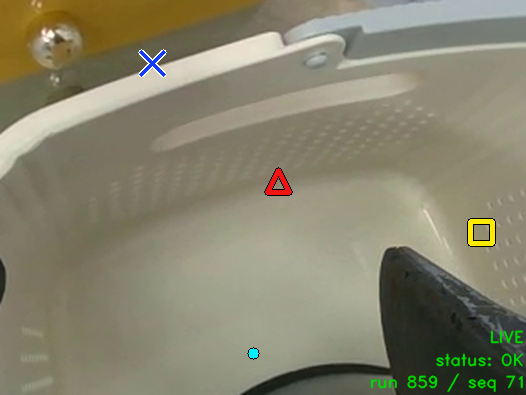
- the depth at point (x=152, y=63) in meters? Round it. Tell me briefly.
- Its depth is about 0.36 metres.
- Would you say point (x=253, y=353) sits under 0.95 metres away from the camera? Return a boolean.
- True
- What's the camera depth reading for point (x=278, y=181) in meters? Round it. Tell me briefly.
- About 0.42 metres.
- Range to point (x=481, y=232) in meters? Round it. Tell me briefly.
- The camera is 0.42 metres from point (x=481, y=232).
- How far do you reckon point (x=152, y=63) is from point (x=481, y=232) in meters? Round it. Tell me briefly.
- About 0.21 metres.
